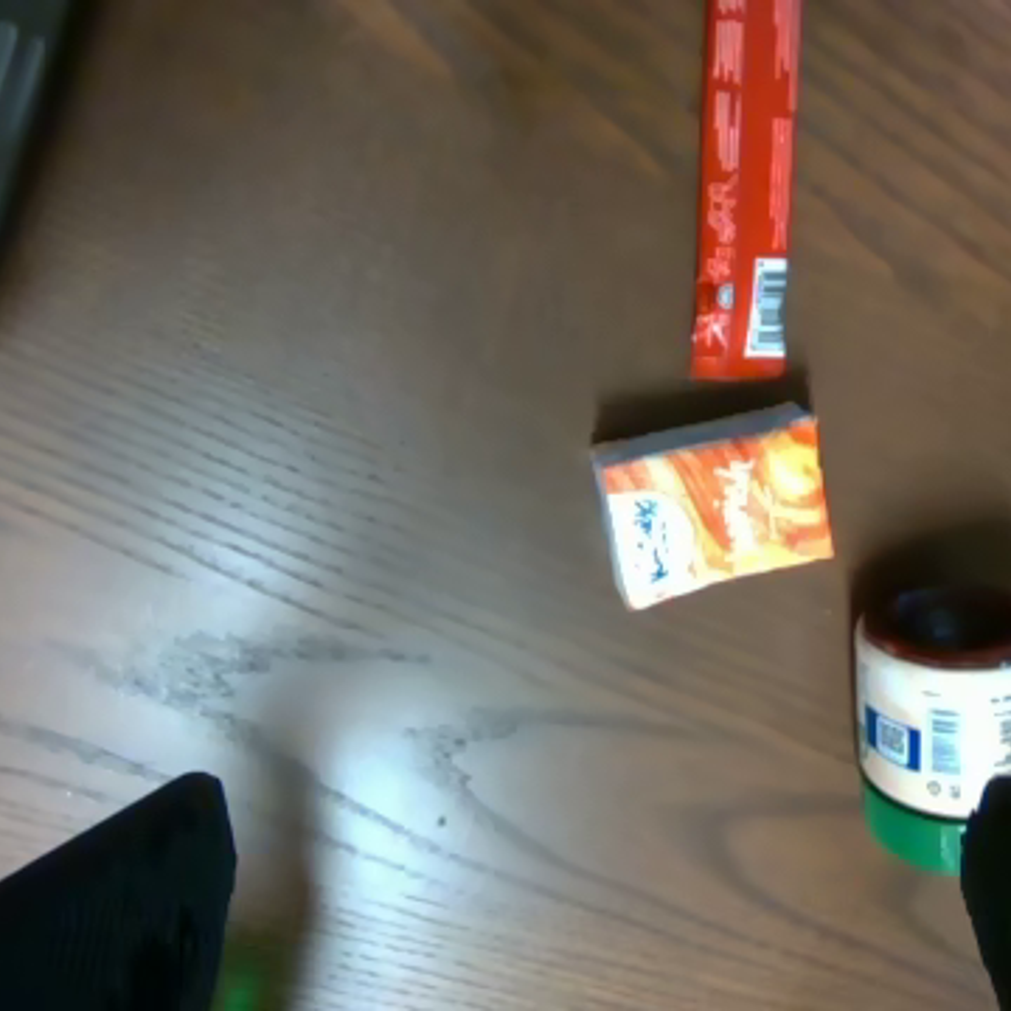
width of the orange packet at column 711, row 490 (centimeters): 7.2
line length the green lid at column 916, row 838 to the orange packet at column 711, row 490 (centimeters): 14.7
